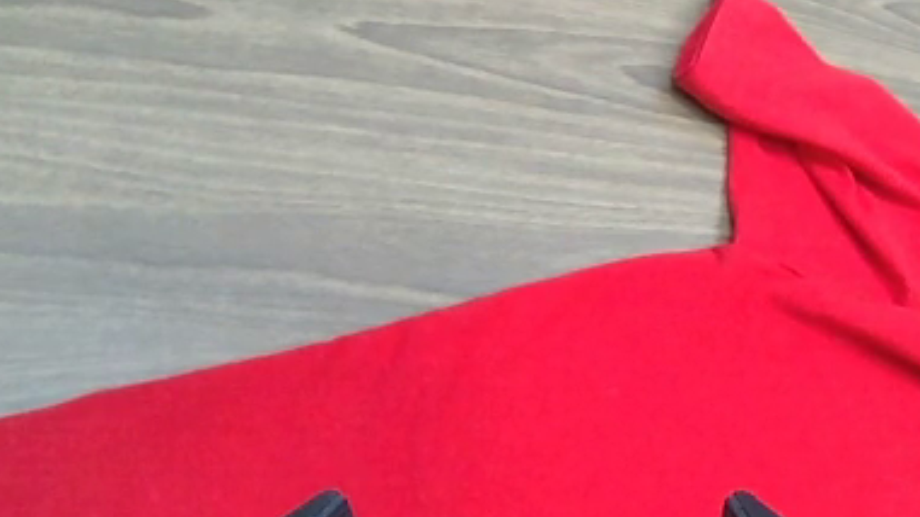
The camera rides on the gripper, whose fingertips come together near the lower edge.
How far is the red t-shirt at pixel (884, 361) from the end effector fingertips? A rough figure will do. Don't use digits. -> twelve inches
